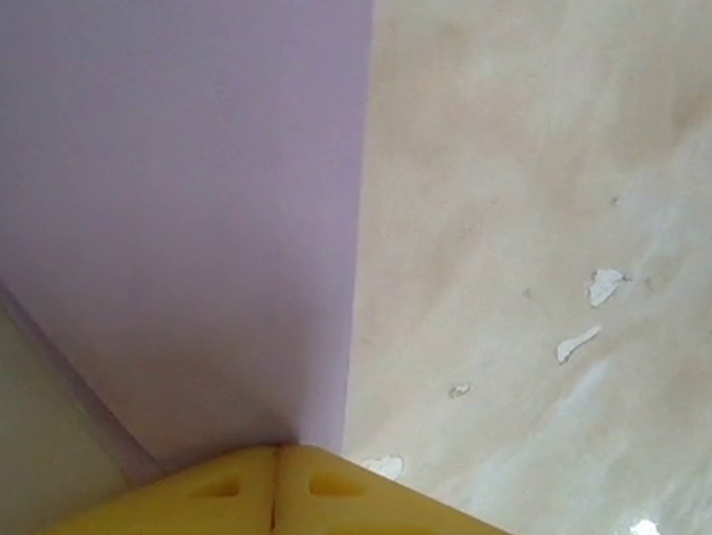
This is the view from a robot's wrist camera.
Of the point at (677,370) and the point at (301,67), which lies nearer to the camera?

the point at (301,67)

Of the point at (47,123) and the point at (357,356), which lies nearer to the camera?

the point at (47,123)

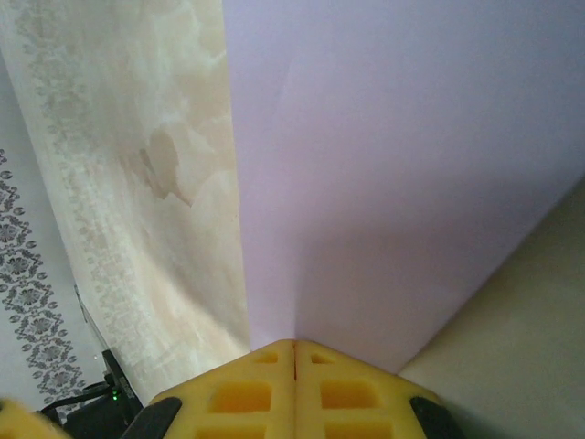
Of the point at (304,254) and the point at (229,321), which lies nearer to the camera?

the point at (304,254)

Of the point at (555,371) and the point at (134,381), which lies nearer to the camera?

the point at (555,371)

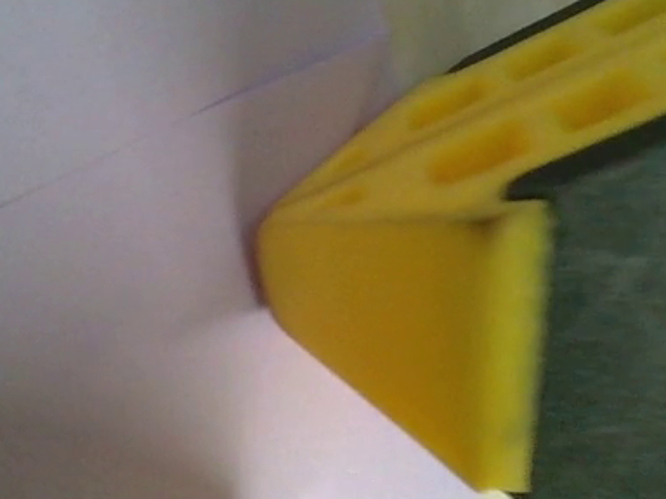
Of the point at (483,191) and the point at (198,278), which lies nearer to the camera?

the point at (483,191)

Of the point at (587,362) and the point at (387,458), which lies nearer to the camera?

the point at (587,362)

